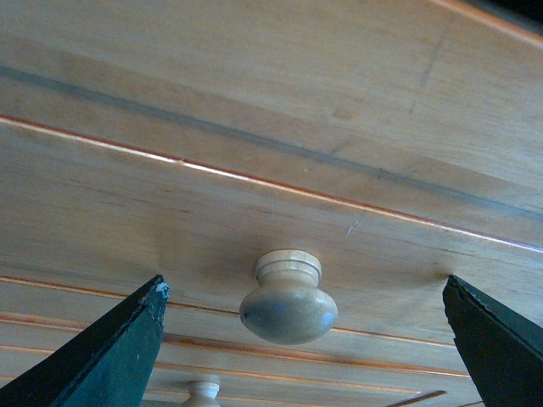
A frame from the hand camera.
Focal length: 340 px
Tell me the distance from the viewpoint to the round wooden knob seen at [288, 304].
3.2 inches

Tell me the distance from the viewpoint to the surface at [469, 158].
2.6 inches

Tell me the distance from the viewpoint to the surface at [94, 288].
4.4 inches

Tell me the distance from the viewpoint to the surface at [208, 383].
7.8 inches

